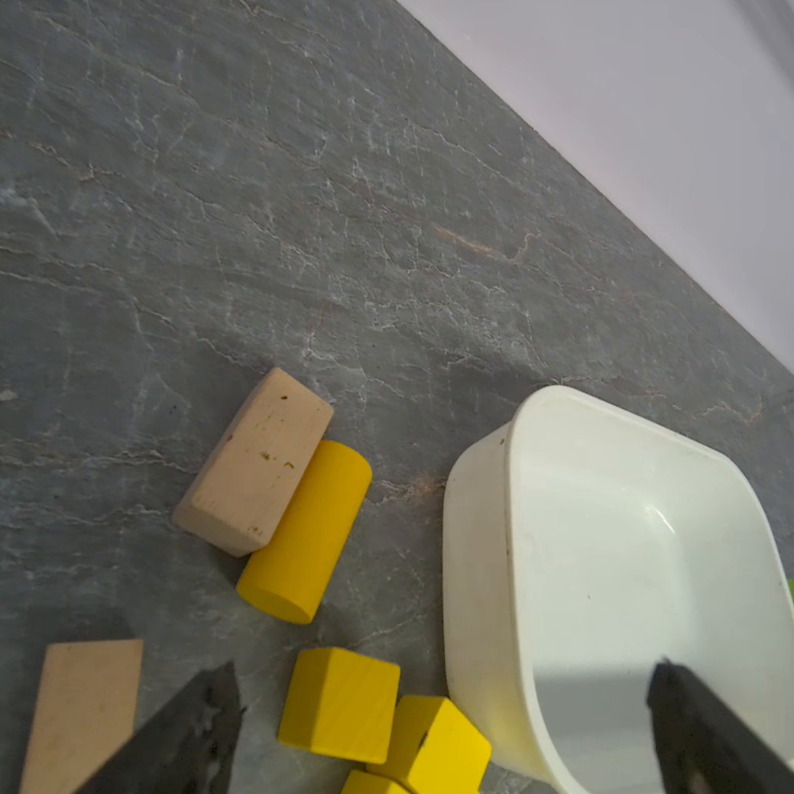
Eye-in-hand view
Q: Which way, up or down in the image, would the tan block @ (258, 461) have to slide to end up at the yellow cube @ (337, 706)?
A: Down.
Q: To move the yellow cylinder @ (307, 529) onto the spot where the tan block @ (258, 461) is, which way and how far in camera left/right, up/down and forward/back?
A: Left by 1.6 cm; up by 2.4 cm; back by 0.5 cm.
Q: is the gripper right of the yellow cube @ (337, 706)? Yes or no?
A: Yes.
